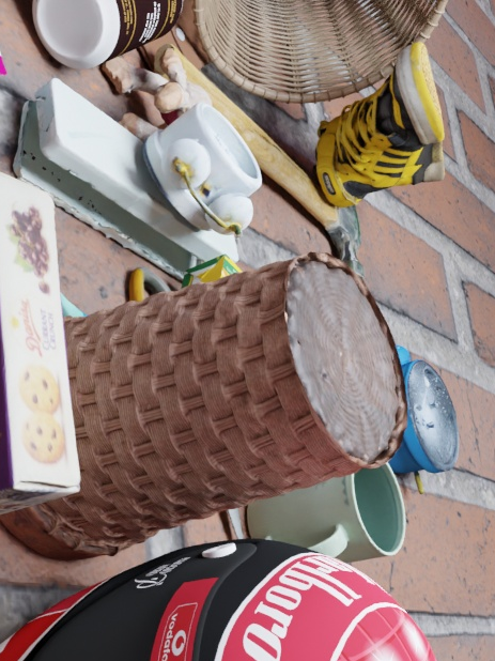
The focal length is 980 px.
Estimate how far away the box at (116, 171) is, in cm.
72.4
